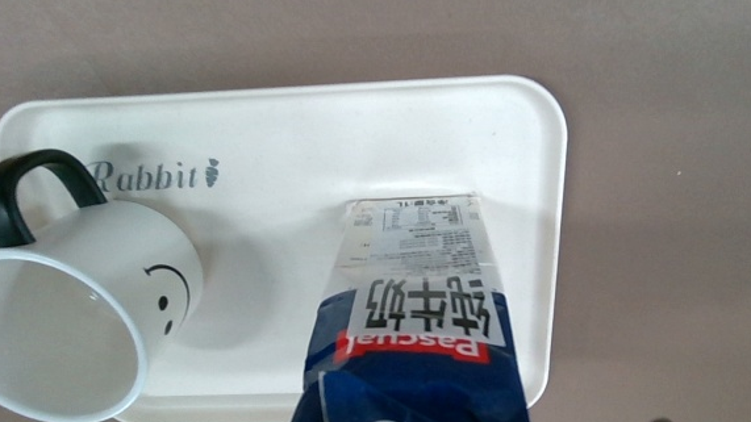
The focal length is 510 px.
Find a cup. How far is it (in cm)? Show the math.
Pixel: (82, 351)
Edges: (94, 182), (94, 421)
Size in the image = 421 − 182 = 239 px
Physical size ≈ 12.4 cm
Distance = focal length × physical size / size in the image = 510 × 12.4 / 239 = 26.5 cm
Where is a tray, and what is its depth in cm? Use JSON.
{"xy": [257, 171], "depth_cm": 28.2}
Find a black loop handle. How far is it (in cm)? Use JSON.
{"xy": [8, 228], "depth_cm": 21.9}
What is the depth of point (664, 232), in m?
0.30
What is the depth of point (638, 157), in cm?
27.8
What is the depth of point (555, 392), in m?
0.35
